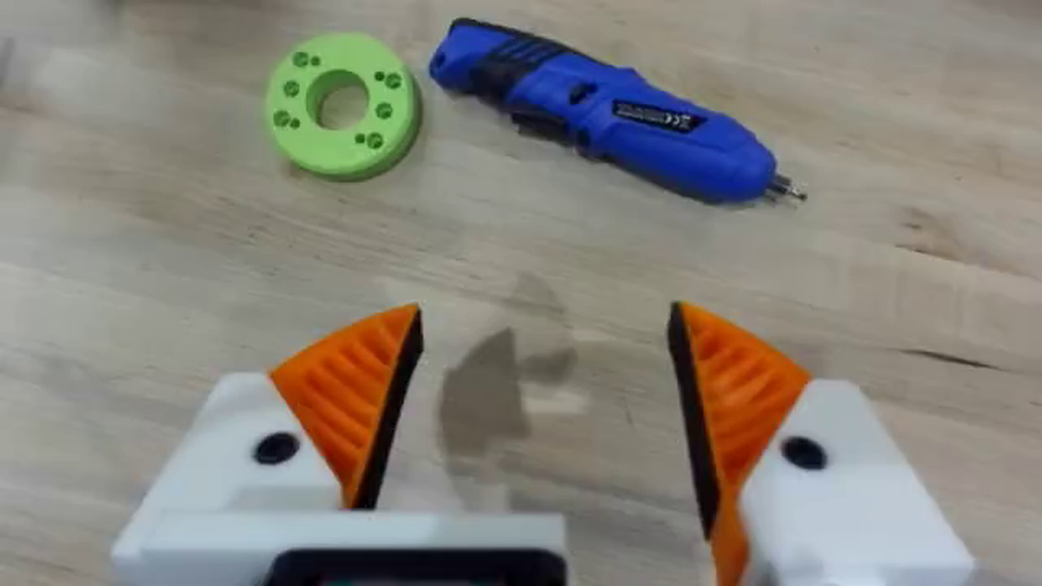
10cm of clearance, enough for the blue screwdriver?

Yes.

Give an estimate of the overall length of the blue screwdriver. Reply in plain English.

Probably 22.2cm.

